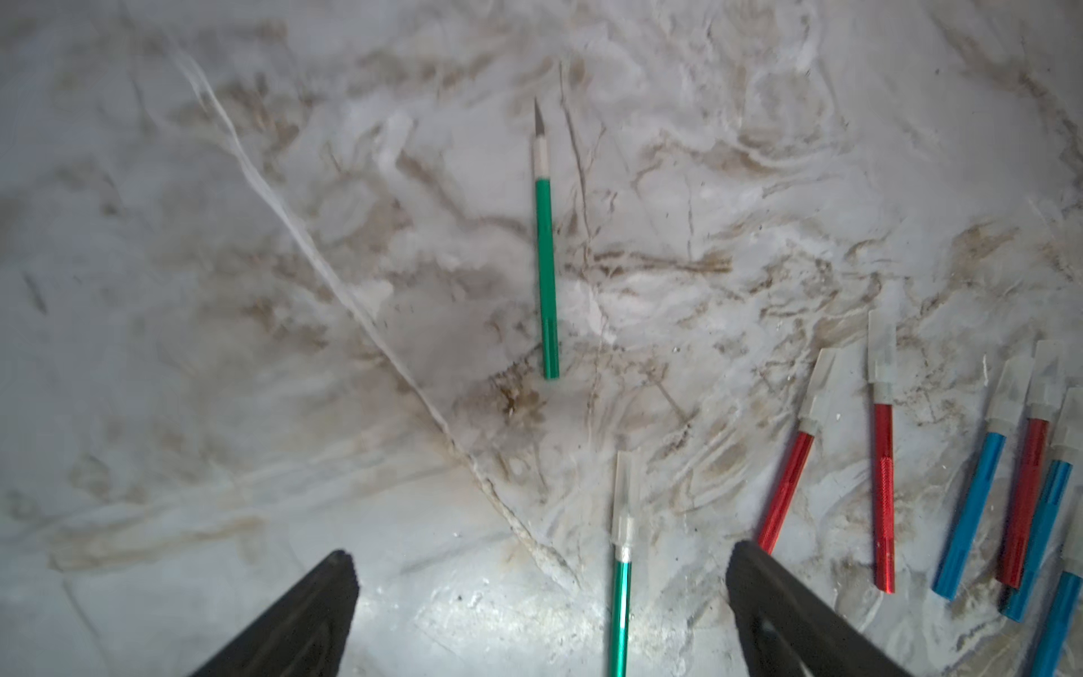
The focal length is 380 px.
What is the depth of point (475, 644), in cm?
17.4
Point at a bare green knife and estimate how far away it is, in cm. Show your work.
Pixel: (544, 263)
Edges: (537, 101), (552, 380)
Size in the image = sqrt((552 - 537)^2 + (380 - 101)^2) = 279 px
Actual size: about 13.6 cm
Depth = focal length * actual size / size in the image = 380 * 13.6 / 279 = 18.5 cm
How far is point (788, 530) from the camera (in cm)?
20.4
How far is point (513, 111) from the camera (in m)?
0.197
